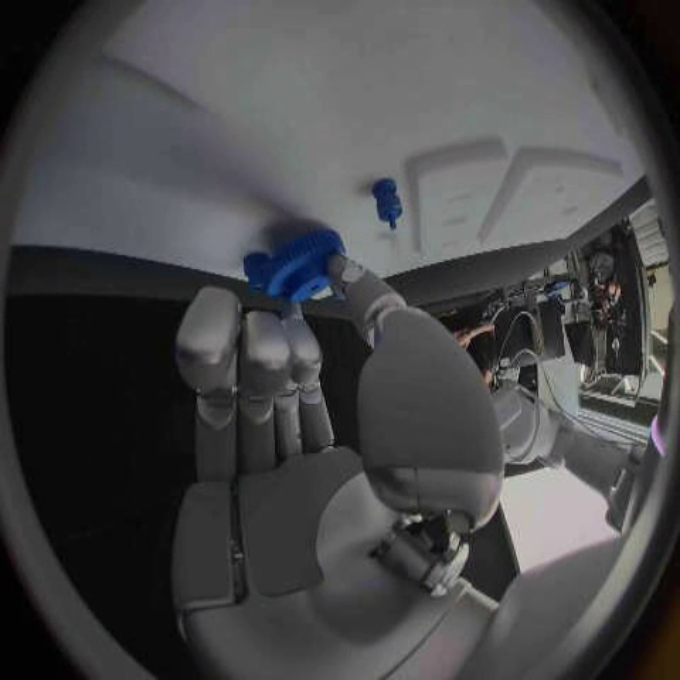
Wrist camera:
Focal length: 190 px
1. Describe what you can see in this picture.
A grey robotic hand holds a blue toothed part at the edge of a pale table, with a smaller blue piece lying nearby and some equipment and cables in the background.
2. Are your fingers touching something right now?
Yes, a blue object.
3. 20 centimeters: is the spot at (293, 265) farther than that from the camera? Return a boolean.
false
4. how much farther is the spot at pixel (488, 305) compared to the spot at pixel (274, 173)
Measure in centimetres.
105.4 centimeters, approximately.
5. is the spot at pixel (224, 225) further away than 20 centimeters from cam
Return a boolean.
false
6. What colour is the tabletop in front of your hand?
The tabletop is a pale greyish white.
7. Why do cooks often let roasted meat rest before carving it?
So it keeps more of its juices.
